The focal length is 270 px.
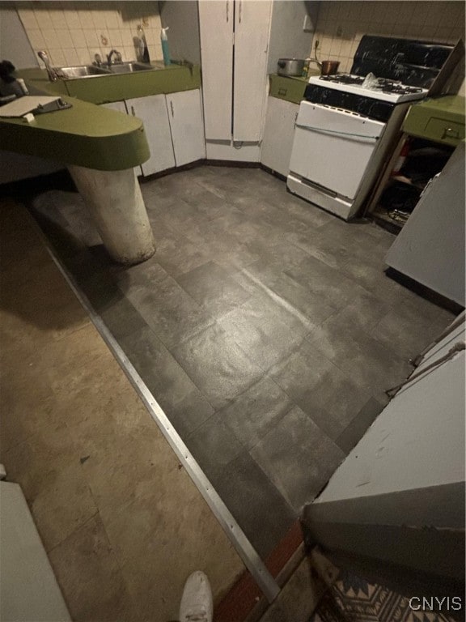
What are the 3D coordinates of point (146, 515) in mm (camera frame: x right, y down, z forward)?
(-319, 749, 982)

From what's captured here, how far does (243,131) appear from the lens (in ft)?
9.09

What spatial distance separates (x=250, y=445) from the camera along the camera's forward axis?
1.17 m

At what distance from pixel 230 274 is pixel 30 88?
178cm

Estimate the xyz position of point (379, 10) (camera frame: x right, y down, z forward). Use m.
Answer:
(1.14, -2.34, 2.09)

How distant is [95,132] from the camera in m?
1.21

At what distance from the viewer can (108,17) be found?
2240 millimetres

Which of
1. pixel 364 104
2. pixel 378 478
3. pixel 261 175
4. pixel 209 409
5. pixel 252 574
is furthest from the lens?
pixel 261 175

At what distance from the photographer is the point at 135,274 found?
6.13 feet

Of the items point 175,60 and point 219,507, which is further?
point 175,60

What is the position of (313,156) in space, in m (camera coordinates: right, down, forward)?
(0.69, -1.33, 2.31)

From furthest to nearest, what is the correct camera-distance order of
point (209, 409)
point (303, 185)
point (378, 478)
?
point (303, 185)
point (209, 409)
point (378, 478)

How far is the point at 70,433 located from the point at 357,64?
10.9 feet

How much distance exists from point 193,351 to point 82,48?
8.98 ft

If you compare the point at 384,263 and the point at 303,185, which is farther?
the point at 303,185

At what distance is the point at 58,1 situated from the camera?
6.56 feet

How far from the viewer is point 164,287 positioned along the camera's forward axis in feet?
5.90

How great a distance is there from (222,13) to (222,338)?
2.59 m

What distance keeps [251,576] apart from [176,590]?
0.80 ft

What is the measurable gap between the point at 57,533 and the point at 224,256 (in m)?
1.71

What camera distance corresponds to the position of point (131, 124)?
130 cm

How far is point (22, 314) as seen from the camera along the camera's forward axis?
154 cm
